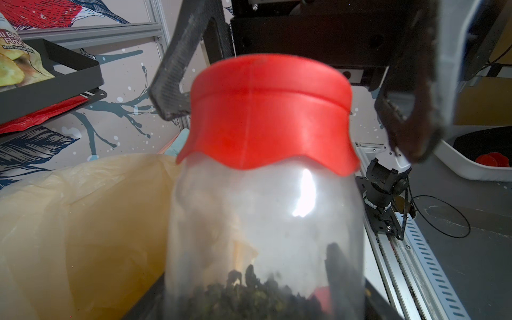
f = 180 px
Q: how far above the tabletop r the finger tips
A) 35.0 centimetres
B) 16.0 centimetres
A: A
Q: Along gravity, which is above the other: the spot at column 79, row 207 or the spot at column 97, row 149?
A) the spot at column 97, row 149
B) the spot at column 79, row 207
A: B
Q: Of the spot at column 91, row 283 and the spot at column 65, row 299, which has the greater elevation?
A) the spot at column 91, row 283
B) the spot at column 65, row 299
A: B
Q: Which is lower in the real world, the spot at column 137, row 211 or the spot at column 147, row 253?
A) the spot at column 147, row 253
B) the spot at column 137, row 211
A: A
